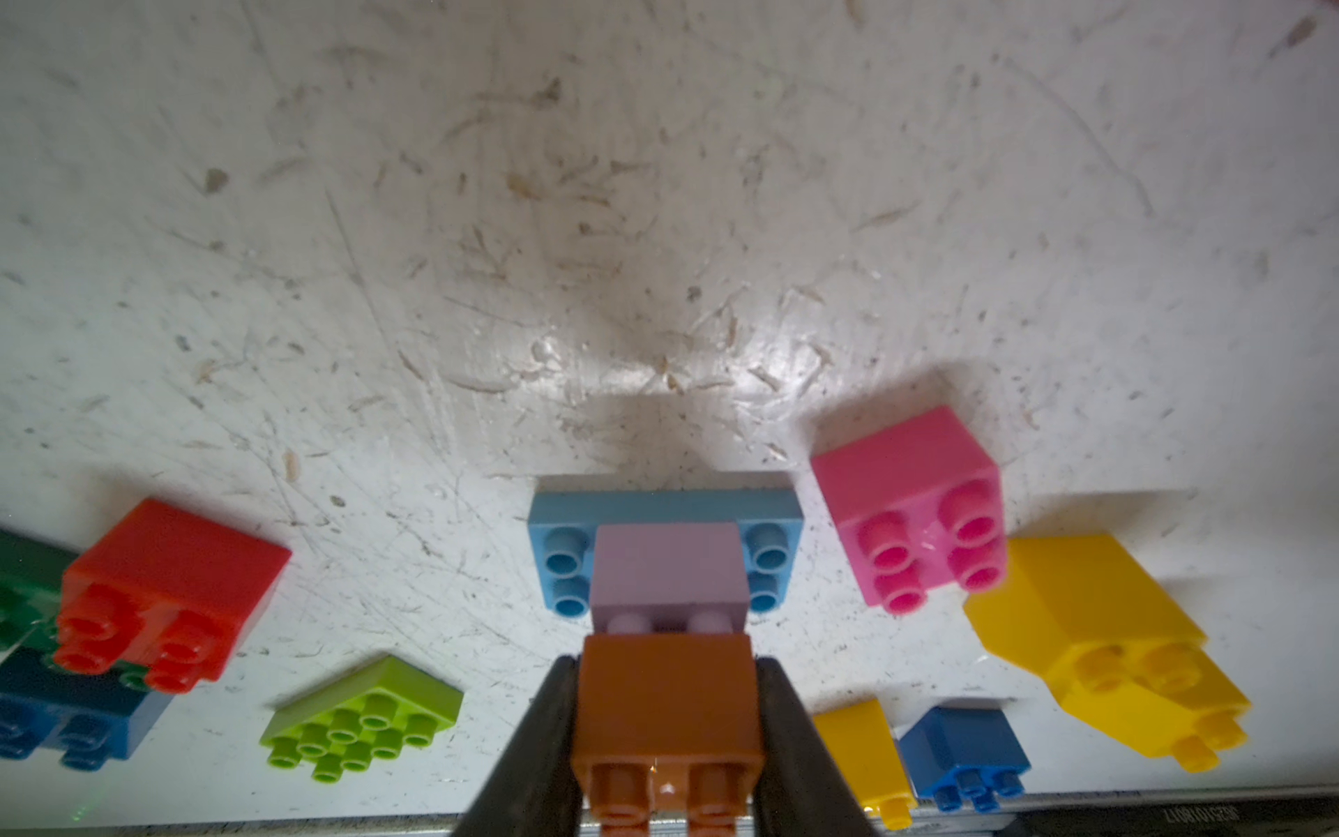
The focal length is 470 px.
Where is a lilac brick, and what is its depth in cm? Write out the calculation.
Pixel: (667, 572)
Edge pixels: (591, 577), (747, 577)
Size in pixels = 747 - 591 = 156 px
Physical size ≈ 3.1 cm
Depth = focal length × physical size / size in pixels = 470 × 3.1 / 156 = 9.3 cm
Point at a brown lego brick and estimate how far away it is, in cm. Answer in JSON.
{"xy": [671, 713], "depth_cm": 7.3}
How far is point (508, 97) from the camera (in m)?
0.067
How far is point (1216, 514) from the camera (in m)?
0.122
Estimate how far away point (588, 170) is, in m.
0.072
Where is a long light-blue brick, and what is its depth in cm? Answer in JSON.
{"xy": [558, 540], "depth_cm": 10.5}
